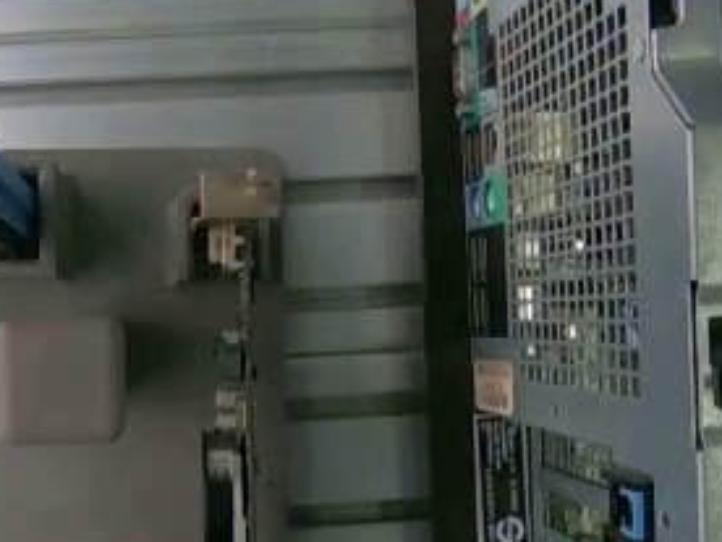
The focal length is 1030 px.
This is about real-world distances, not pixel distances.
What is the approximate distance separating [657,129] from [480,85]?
4.77 inches

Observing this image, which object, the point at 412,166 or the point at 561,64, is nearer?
the point at 561,64

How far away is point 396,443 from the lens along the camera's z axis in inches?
15.19

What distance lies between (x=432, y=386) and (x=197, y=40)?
0.151 m

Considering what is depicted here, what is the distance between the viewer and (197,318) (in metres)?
0.368

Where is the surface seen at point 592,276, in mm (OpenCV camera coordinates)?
(58, 2, 278)

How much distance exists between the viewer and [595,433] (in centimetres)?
27.7

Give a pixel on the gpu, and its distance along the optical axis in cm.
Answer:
[231, 504], 29.4 cm

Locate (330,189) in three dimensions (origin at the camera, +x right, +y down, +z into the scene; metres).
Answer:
(-0.012, -0.029, 0.386)

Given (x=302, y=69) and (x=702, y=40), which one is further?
(x=302, y=69)

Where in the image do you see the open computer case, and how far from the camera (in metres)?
[574, 56], 0.290 metres

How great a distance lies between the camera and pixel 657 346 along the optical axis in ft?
0.800

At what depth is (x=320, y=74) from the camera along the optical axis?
0.387m

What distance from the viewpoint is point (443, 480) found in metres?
0.374

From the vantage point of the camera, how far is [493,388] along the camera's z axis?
13.94 inches

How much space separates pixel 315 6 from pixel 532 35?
10.2 centimetres

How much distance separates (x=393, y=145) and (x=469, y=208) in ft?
0.130

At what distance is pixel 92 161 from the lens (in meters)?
0.364

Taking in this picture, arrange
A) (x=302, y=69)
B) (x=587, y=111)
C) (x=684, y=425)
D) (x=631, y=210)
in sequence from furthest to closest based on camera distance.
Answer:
1. (x=302, y=69)
2. (x=587, y=111)
3. (x=631, y=210)
4. (x=684, y=425)
